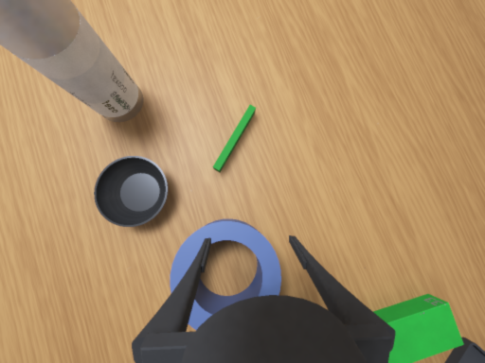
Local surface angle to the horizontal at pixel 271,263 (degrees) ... 0
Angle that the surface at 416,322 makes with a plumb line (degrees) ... 90
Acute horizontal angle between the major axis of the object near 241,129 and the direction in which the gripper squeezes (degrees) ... 60
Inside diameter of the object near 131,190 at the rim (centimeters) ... 8.0
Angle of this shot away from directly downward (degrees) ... 8
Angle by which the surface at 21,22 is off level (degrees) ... 64
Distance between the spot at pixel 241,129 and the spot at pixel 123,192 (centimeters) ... 17.3
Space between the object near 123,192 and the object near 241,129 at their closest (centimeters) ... 5.8
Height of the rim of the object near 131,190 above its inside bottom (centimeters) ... 2.2
